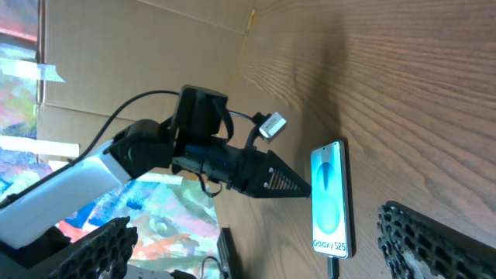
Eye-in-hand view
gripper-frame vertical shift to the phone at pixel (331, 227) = Down 16.3 cm
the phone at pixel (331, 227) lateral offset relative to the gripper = Right 10.7 cm
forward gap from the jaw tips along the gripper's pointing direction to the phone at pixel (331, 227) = 17.0 cm
